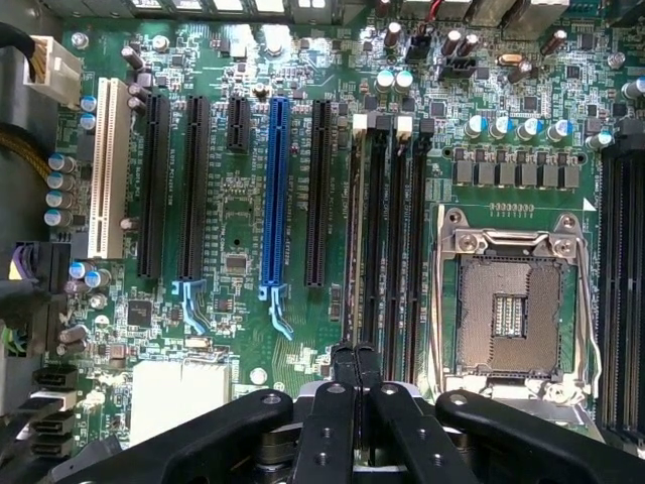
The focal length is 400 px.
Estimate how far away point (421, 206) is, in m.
0.19
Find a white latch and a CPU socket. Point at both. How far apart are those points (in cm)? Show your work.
White latch: at (360, 123), depth ≈ 17.9 cm
CPU socket: at (514, 304), depth ≈ 19.2 cm
Gap across the image ≈ 11.3 cm
Depth gap = 19.2 - 17.9 = 1.3 cm
Distance = sqrt(gap across the image^2 + depth gap^2) = sqrt(11.3^2 + 1.3^2) = 11.4 cm
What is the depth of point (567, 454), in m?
0.08
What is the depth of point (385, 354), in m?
0.19
